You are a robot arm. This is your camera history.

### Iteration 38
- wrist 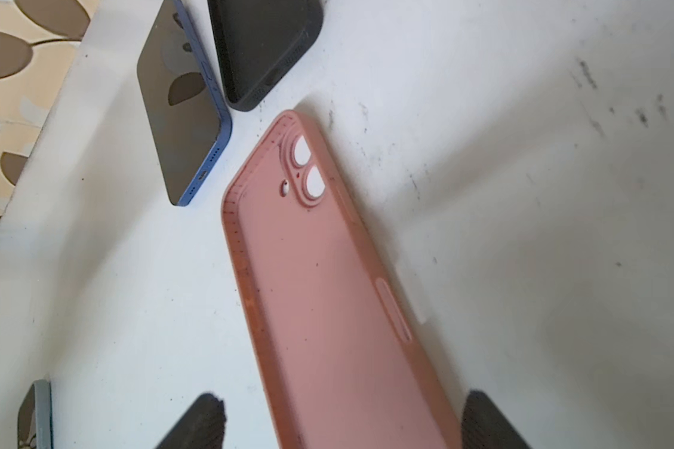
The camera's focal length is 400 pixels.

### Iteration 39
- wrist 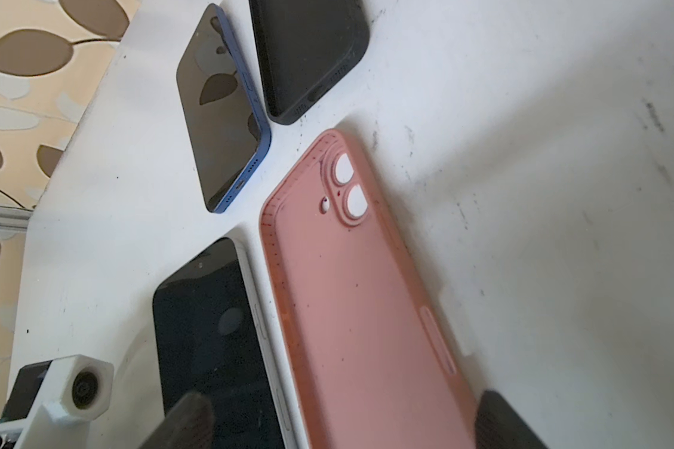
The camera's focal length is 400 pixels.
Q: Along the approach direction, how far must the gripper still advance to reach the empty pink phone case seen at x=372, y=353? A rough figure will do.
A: approx. 2 inches
